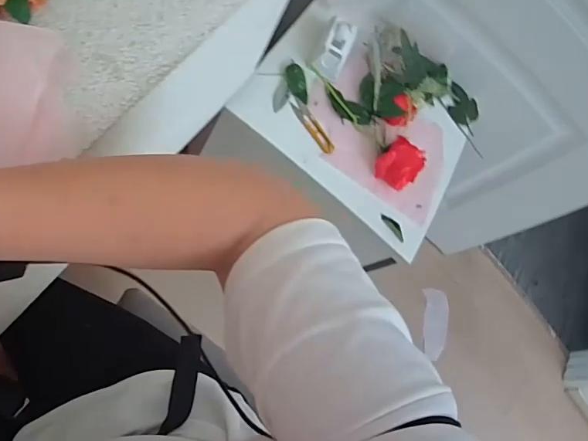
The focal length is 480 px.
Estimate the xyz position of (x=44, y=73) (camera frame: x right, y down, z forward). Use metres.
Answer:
(-0.170, -0.104, 0.287)

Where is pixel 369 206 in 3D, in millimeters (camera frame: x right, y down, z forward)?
(126, -21, 775)

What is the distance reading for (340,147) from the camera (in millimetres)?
776

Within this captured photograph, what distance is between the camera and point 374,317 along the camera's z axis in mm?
231

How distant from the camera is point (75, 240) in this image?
0.226 meters

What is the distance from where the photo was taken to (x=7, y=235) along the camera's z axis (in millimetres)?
209

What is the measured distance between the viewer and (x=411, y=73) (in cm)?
85.6

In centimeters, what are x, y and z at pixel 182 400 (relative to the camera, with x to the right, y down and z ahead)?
(-9.8, 17.5, 42.9)

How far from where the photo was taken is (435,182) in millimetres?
834

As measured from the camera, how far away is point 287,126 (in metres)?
0.752

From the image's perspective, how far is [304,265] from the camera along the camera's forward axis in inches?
9.70

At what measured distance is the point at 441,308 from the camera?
1445 millimetres
